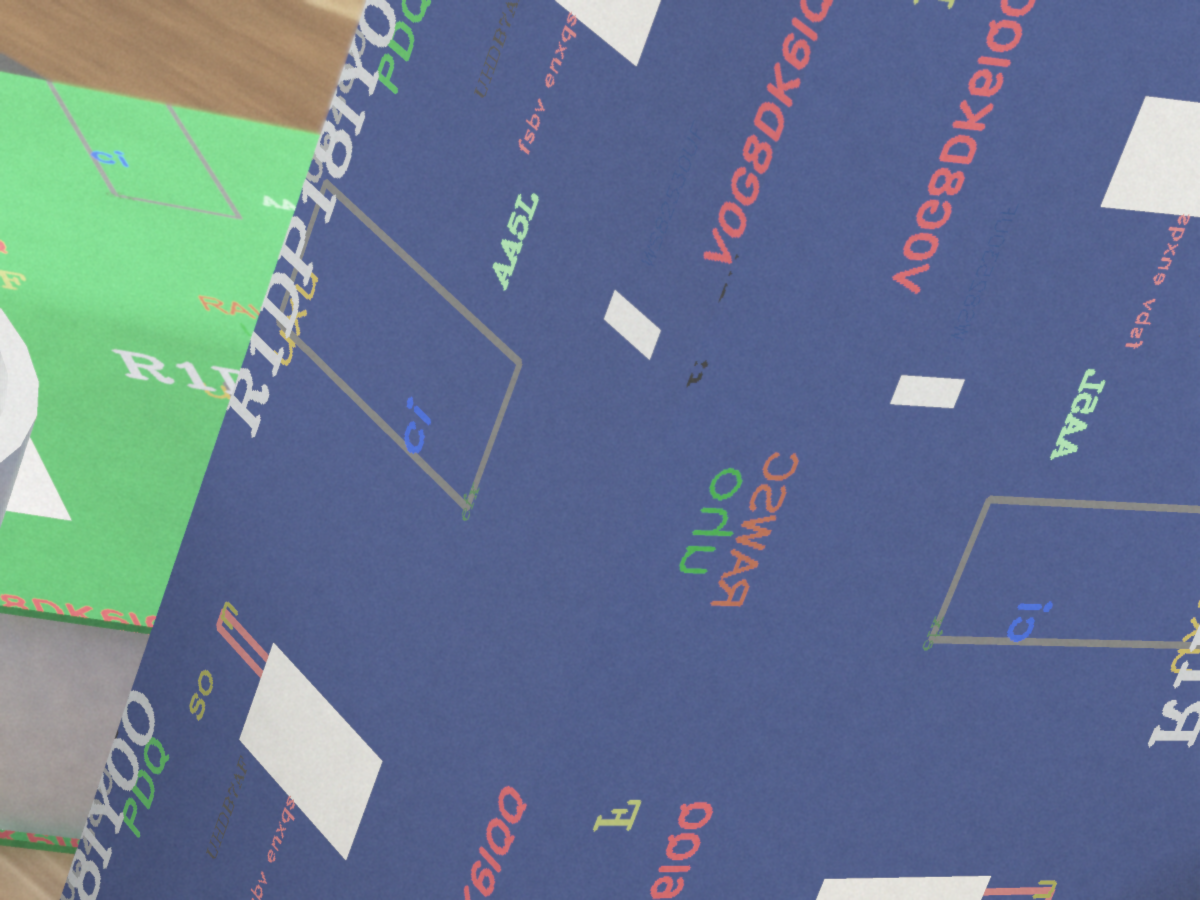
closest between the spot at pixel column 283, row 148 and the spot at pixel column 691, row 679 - the spot at pixel column 691, row 679
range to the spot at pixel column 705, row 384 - 40 cm
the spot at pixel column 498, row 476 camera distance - 42 cm
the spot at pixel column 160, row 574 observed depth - 56 cm
